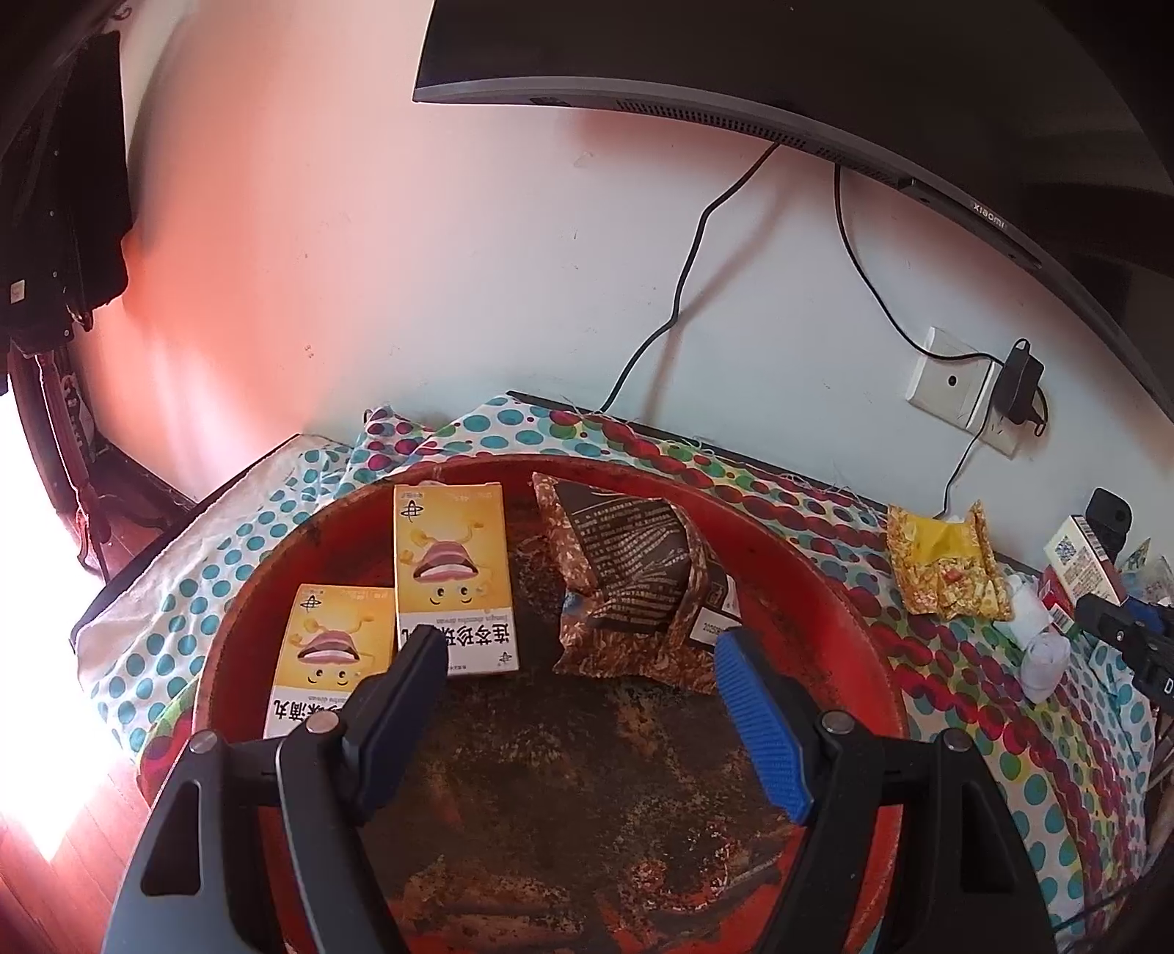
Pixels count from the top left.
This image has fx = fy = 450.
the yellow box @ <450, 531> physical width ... 50 millimetres
